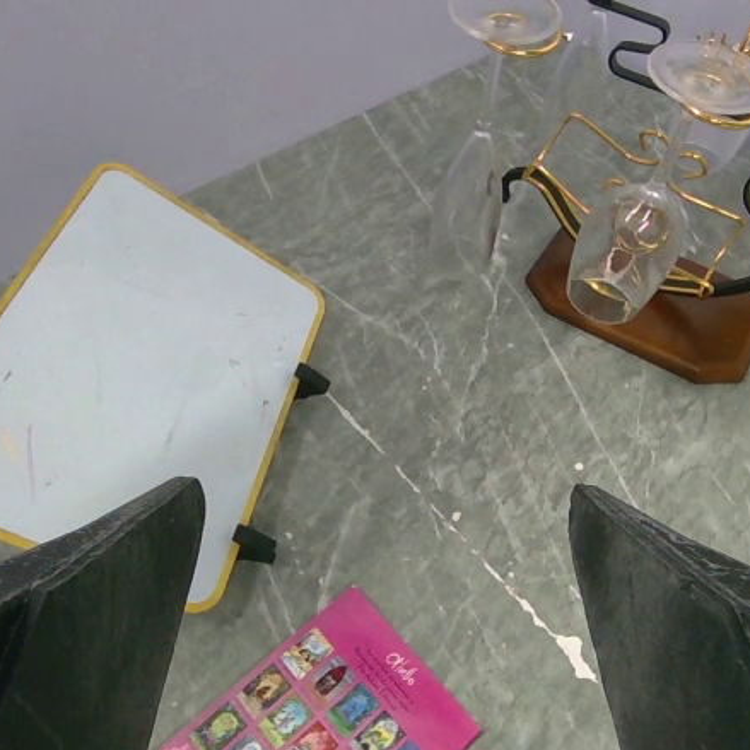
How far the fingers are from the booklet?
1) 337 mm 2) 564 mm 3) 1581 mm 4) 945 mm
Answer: 1)
